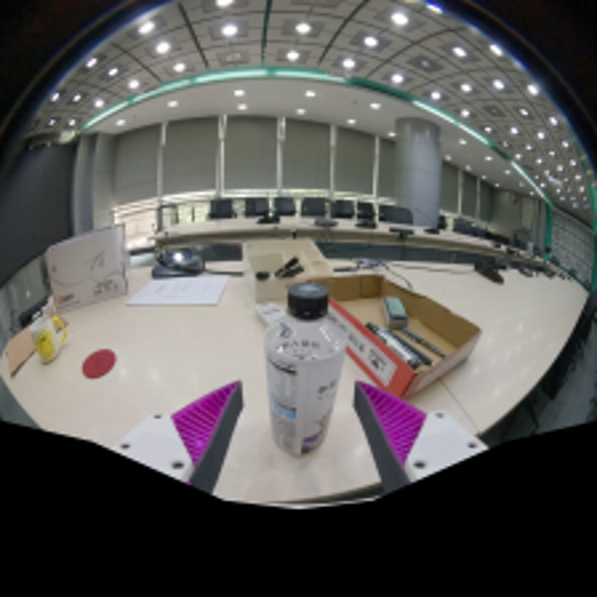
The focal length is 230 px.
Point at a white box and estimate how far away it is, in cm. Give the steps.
Position in the image: (259, 257)
Opposite edges: (245, 273), (327, 263)
Apparent span = sqrt((327 - 245)^2 + (273 - 263)^2) = 83 px
Real span ≈ 22.9 cm
Distance = focal length * real span / apparent span = 230 * 22.9 / 83 = 63.5 cm
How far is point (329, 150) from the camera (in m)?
4.924
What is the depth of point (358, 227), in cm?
202.4
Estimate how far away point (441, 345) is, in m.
0.422
